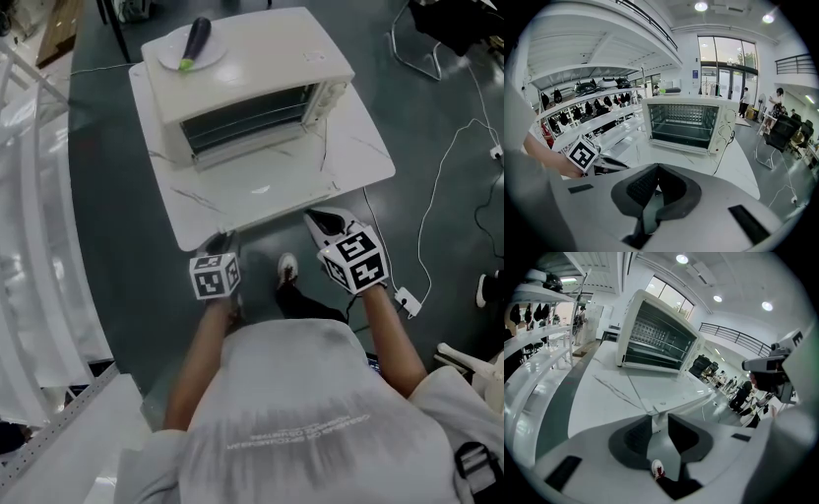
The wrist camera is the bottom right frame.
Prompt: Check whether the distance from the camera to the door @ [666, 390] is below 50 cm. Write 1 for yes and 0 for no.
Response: 1

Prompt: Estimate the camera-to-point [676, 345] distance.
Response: 46.3 cm

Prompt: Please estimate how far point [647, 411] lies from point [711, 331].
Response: 600.9 cm

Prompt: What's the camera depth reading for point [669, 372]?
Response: 42.9 cm

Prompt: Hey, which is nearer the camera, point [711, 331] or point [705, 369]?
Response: point [705, 369]

